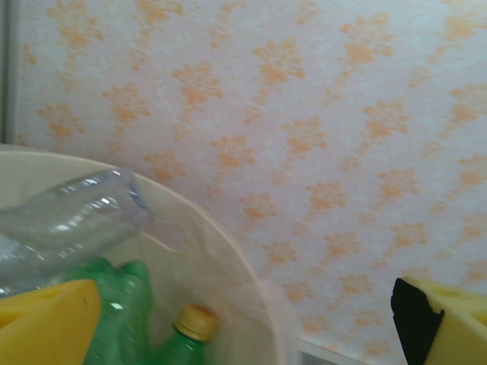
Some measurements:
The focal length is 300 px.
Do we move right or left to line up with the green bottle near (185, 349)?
left
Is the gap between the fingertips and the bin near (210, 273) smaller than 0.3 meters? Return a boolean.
true
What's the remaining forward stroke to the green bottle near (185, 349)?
0.078 meters
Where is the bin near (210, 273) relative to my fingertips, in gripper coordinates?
0.027 meters left, 0.100 meters down, 0.117 meters forward
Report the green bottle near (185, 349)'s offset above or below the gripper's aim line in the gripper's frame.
0.139 meters down
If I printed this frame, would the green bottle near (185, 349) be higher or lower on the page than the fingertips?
lower
